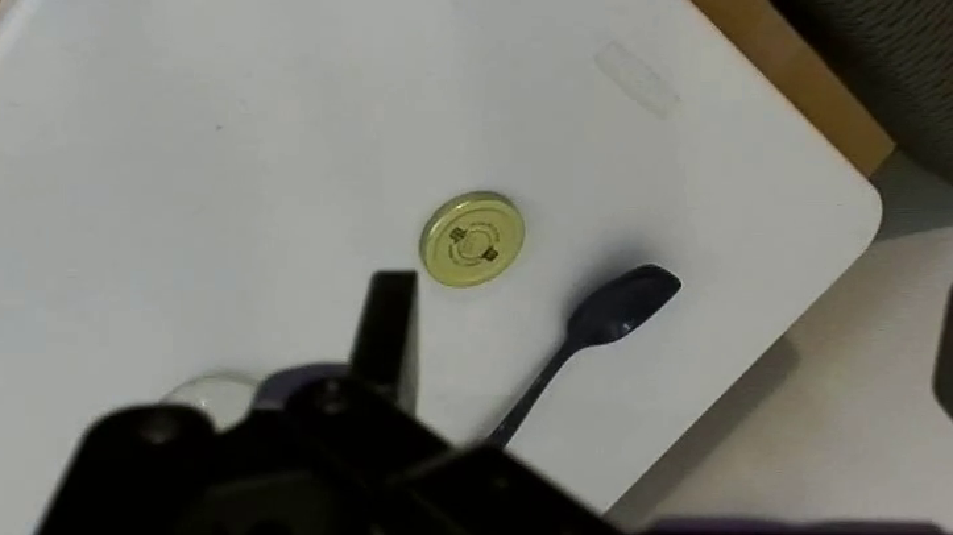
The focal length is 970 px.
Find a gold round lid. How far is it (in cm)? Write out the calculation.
Location: (472, 232)
Opposite edges: (424, 263), (520, 215)
Size in pixels = sqrt((520 - 424)^2 + (263 - 215)^2) = 107 px
Real size ≈ 6.6 cm
Distance from the camera = focal length * real size / size in pixels = 970 * 6.6 / 107 = 59.8 cm
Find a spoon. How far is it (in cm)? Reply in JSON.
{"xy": [635, 291], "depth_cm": 68.0}
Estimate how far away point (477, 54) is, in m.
0.536
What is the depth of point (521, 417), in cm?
71.6
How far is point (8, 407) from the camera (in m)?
0.541
